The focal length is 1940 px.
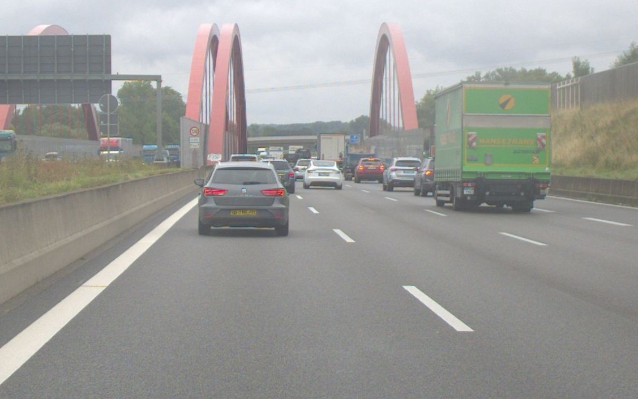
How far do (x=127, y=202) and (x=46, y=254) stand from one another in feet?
44.5

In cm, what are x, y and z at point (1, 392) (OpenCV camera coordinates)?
(-203, 122, 1236)

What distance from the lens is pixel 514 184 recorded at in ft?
180

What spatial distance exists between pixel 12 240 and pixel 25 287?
1.83 ft

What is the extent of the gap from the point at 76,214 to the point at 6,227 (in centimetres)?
714

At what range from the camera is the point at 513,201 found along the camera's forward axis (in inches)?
2266

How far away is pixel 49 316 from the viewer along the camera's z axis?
18125mm

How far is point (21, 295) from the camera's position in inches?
770

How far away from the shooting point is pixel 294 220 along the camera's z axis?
3450 centimetres

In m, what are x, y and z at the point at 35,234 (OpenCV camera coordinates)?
(-3.19, 0.39, 21.74)

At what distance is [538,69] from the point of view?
54.8 m

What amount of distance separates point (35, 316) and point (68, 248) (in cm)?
693

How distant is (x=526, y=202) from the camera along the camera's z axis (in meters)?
57.3

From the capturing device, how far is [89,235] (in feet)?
92.2

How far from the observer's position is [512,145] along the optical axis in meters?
54.7

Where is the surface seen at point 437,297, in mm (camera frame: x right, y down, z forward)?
(1295, 1066, 21170)

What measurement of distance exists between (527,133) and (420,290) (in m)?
32.7
